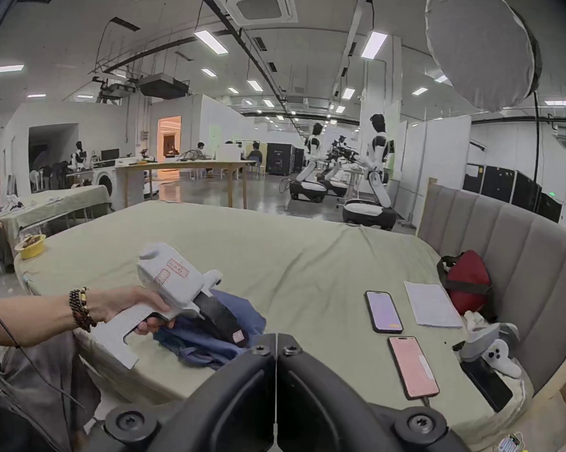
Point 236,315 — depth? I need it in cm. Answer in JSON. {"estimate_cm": 36}
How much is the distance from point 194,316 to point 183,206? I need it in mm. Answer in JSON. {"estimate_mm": 1233}
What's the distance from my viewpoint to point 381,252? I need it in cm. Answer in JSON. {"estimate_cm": 85}
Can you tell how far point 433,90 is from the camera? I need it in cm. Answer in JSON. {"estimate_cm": 561}
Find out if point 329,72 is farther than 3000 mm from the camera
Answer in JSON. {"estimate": true}
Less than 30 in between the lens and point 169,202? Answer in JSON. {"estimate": false}
